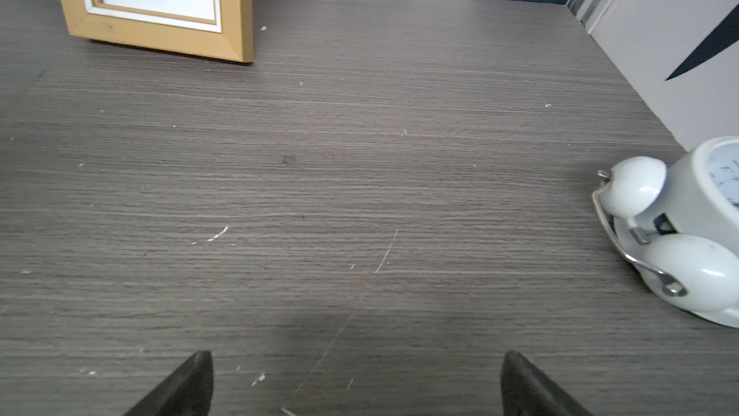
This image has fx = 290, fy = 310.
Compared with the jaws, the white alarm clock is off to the right.
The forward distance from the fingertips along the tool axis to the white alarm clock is 56 mm.
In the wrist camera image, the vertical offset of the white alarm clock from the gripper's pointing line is 15 mm up.
